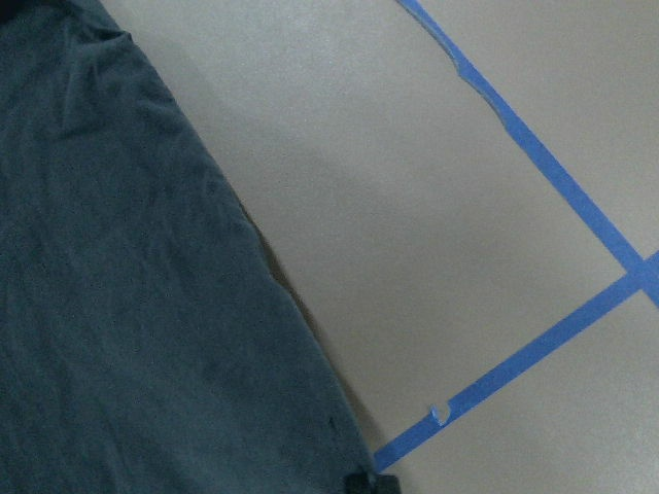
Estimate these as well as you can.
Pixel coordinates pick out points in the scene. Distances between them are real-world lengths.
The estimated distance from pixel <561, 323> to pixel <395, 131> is 13.5 centimeters.
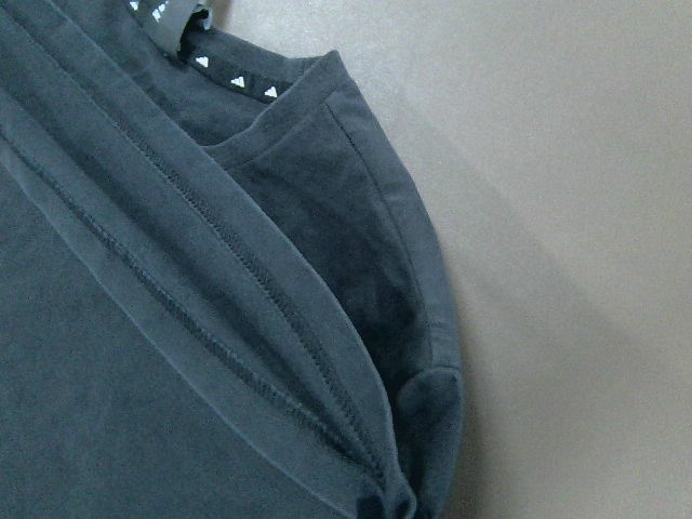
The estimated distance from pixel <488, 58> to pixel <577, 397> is 14.7 centimeters.
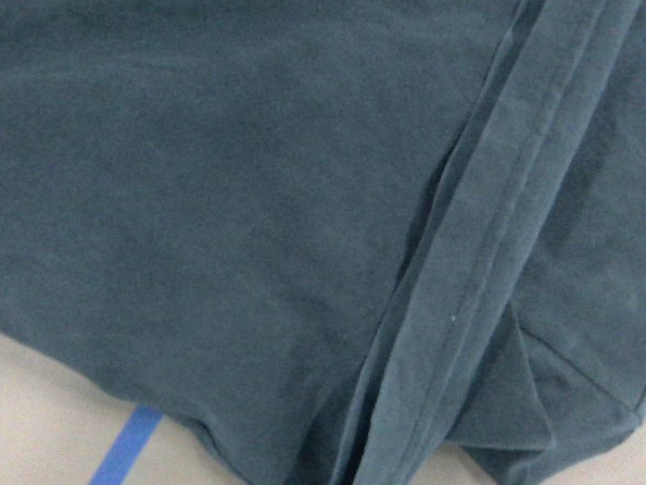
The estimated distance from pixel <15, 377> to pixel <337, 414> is 11.5 centimeters.
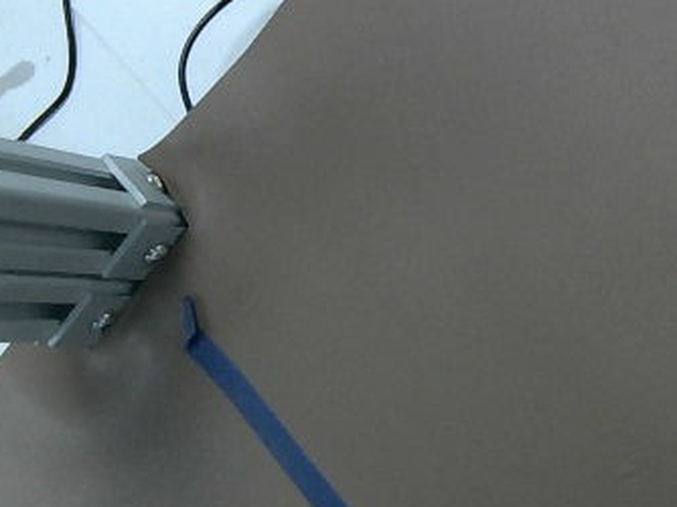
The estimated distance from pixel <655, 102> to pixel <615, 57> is 1.9 centimeters.
